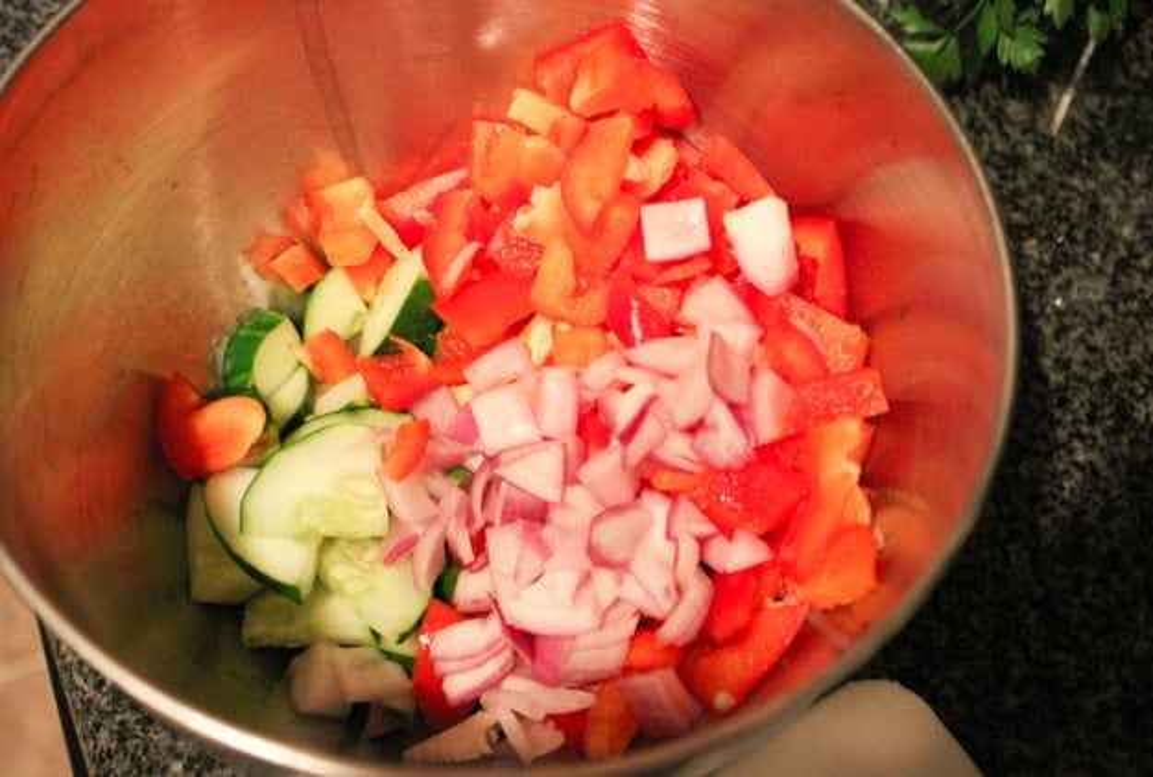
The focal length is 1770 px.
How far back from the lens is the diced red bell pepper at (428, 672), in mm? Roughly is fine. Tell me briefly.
363 millimetres or so.
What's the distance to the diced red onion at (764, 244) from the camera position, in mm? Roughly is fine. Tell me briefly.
382 millimetres.
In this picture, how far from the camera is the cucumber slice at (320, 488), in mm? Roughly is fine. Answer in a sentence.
The depth is 369 millimetres.
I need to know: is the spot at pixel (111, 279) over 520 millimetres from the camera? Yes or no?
no
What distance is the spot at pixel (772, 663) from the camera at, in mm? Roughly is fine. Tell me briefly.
Maybe 353 millimetres.
